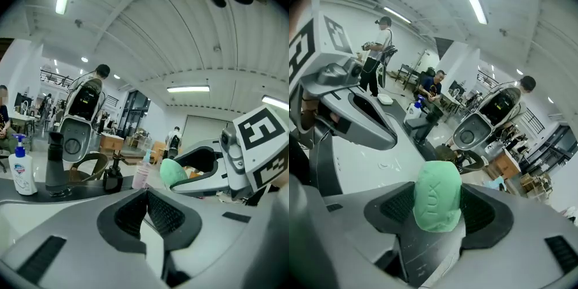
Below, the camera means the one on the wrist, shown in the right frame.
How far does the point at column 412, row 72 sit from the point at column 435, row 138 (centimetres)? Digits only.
266.5
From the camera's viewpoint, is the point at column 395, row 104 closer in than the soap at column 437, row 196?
No
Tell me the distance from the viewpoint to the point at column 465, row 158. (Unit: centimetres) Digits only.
29.4
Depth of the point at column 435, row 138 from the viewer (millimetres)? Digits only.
1988
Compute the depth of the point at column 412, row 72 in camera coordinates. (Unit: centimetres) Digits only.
261.6
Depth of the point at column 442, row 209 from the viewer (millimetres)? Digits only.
75
